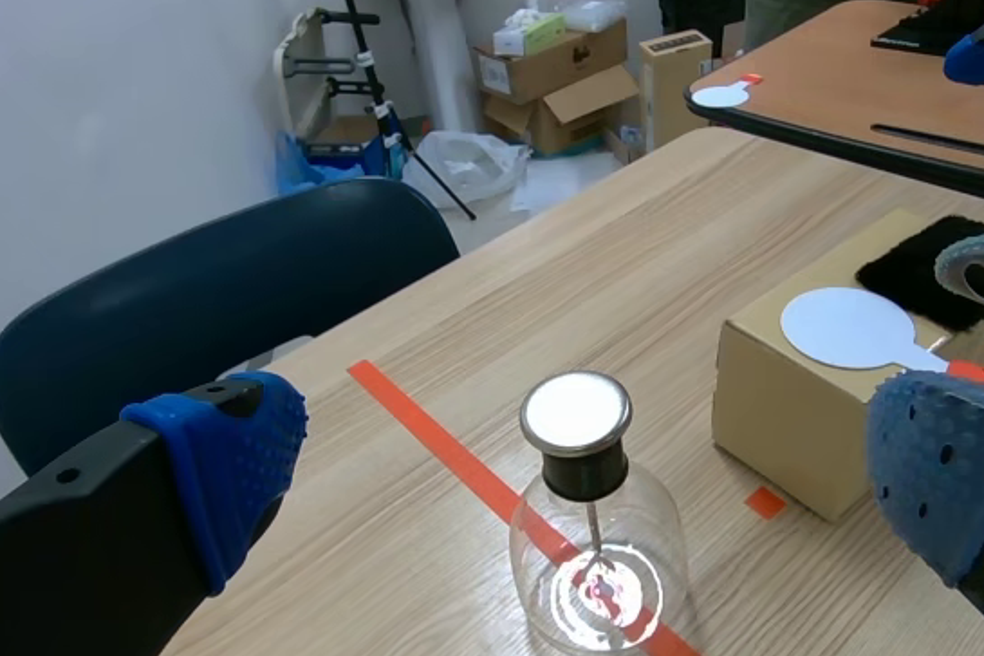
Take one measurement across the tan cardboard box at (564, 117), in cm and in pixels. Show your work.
True size: about 19.4 cm
Opposite edges: (558, 90), (571, 147)
Apparent size = sqrt((571 - 558)^2 + (147 - 90)^2) = 58 px
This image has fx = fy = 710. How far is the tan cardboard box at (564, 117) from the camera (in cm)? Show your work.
Depth = focal length * true size / apparent size = 710 * 19.4 / 58 = 237.5 cm
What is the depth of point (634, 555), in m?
0.352
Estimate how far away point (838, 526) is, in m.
0.425
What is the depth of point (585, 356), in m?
0.571
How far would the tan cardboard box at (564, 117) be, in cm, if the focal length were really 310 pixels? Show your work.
Depth = focal length * true size / apparent size = 310 * 19.4 / 58 = 103.7 cm
